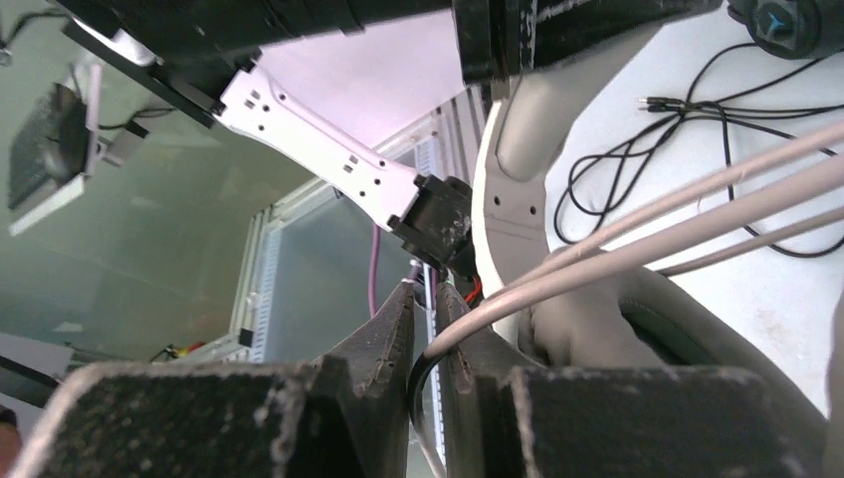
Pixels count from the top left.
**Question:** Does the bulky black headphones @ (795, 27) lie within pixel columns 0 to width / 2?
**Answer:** no

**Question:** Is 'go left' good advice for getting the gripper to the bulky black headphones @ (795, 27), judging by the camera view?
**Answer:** no

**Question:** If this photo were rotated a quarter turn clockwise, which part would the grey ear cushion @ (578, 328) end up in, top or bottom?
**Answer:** bottom

